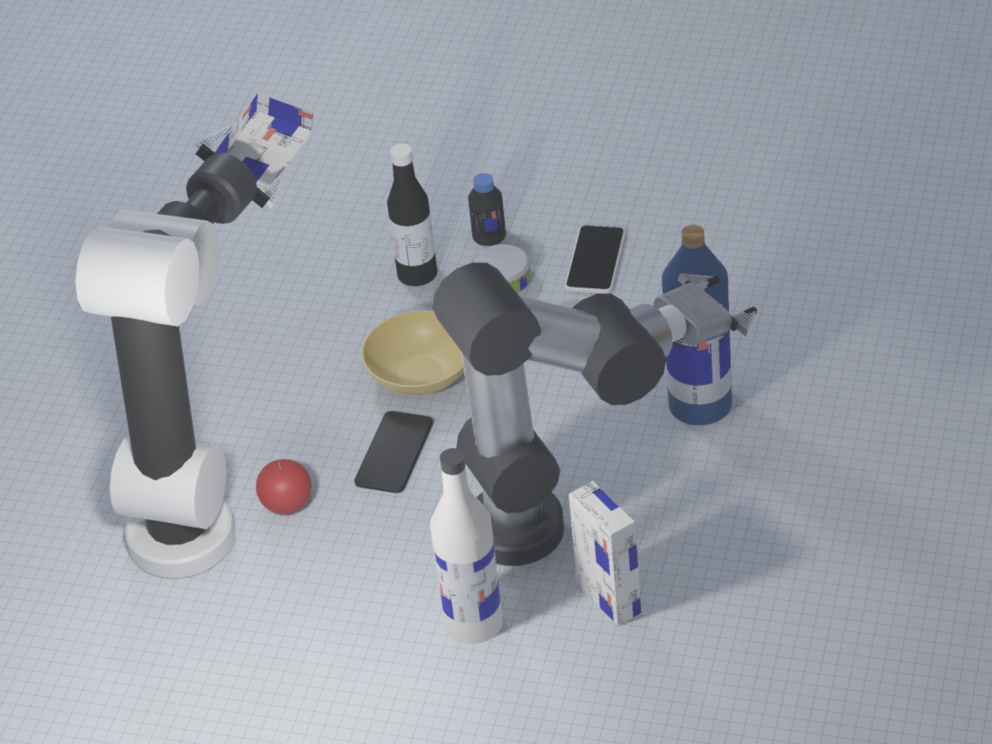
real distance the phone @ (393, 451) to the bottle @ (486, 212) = 1.5 feet
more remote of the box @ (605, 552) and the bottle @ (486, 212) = the bottle
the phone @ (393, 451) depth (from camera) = 12.5 feet
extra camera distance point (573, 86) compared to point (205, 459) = 2.6 feet
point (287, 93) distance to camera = 14.6 feet
